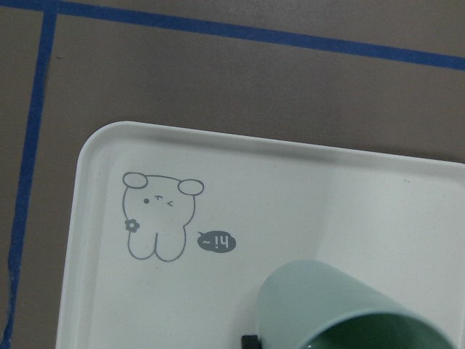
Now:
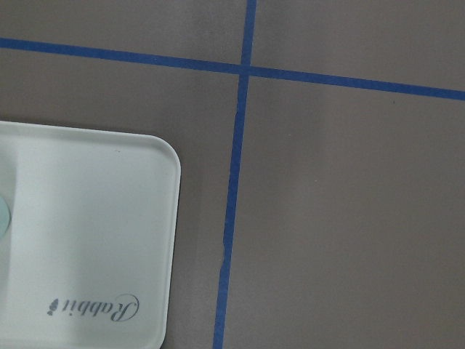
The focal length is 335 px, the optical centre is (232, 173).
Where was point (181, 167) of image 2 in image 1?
out of view
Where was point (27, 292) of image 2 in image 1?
out of view
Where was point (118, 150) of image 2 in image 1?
[408, 181]
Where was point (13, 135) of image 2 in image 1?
[275, 157]
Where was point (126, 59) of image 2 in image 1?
[416, 60]
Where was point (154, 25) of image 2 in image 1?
[452, 16]
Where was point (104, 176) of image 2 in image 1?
[389, 214]
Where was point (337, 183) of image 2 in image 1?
out of view
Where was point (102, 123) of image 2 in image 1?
[385, 143]
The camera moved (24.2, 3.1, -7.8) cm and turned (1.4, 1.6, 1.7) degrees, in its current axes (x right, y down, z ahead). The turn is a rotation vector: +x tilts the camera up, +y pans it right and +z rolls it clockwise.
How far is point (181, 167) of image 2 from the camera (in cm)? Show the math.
Same point in image 1: out of view, so can't triangulate
Estimated depth ≈ 34.5 cm
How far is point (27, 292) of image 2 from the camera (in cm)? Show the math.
Same point in image 1: out of view, so can't triangulate
Estimated depth ≈ 32.9 cm
